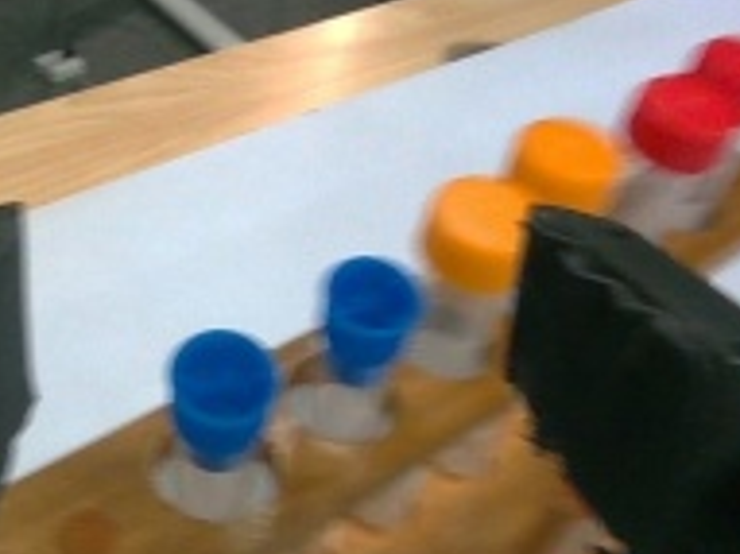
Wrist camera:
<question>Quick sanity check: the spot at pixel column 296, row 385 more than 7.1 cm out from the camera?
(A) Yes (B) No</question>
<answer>A</answer>
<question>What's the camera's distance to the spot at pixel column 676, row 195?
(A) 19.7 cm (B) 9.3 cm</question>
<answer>A</answer>
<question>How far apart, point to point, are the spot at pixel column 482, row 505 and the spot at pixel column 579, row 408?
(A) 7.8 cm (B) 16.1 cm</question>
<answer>B</answer>
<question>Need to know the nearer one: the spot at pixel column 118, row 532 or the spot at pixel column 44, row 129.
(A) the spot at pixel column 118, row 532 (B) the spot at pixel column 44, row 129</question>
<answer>A</answer>
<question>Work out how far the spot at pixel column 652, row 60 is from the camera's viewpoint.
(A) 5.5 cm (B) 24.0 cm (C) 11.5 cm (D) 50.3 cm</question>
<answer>D</answer>
